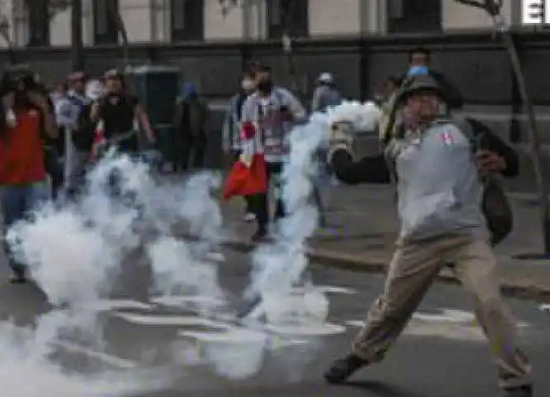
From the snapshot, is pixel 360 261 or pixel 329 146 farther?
pixel 360 261

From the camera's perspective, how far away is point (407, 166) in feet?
26.3

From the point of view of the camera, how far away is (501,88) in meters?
20.3

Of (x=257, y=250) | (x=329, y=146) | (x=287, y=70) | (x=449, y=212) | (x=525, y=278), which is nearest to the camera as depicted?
(x=449, y=212)

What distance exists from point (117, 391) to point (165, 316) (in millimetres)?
2698

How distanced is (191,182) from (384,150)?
11977mm

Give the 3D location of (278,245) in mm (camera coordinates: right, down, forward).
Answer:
(30, 426, 13467)

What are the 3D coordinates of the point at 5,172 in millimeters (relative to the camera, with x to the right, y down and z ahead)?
(-2341, -228, 12890)

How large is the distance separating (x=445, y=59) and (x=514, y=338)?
1382 cm

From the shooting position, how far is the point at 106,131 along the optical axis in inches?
609

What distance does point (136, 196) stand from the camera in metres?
14.0

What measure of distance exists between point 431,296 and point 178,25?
650 inches

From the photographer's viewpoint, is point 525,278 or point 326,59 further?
point 326,59

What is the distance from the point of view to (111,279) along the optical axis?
499 inches

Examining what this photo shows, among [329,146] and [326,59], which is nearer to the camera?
[329,146]

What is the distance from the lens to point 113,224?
12.5m

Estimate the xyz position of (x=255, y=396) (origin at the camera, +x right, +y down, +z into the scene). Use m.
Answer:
(-0.11, 1.09, 8.16)

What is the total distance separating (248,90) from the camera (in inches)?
658

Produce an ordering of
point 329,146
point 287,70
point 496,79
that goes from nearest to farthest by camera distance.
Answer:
point 329,146
point 496,79
point 287,70

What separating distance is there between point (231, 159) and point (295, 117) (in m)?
4.62

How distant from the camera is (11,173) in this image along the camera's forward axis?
12.9m

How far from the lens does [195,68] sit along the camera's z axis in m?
27.1

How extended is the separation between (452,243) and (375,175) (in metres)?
0.67
